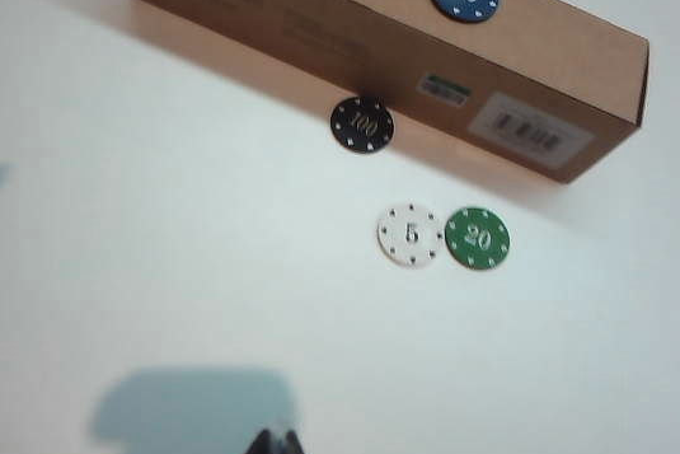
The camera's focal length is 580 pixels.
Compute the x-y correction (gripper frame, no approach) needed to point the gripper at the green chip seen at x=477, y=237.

88 millimetres to the right / 106 millimetres down.

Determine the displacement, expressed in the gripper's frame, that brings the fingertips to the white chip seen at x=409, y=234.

49 millimetres to the right / 101 millimetres down / 207 millimetres forward.

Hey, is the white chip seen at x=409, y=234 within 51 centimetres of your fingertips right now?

Yes.

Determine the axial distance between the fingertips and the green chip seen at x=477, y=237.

213 millimetres.

